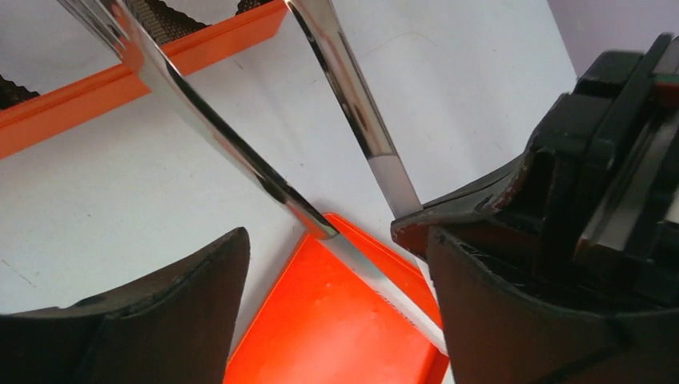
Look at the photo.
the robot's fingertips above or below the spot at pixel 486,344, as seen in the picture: Above.
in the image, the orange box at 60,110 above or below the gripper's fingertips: Above.
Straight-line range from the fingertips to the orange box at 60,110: 191 mm.
